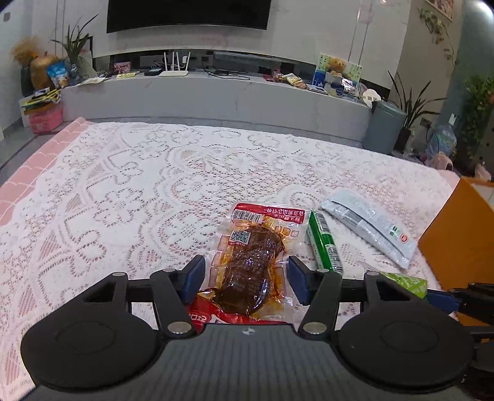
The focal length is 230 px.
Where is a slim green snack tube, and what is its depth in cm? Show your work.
Pixel: (324, 243)
Opposite edges: (312, 247), (333, 240)
Size in the image = √((333 − 312)² + (247 − 240)²) = 22 px
True size ≈ 2.1 cm
Depth = focal length × true size / size in the image = 230 × 2.1 / 22 = 22.0 cm
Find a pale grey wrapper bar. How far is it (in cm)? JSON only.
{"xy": [368, 225], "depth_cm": 24.8}
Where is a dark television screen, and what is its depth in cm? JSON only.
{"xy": [187, 14], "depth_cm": 109.8}
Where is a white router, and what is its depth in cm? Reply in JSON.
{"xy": [174, 65], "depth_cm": 136.6}
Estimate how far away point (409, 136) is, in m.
1.573
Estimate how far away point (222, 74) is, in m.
1.403
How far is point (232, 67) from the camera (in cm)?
150.4
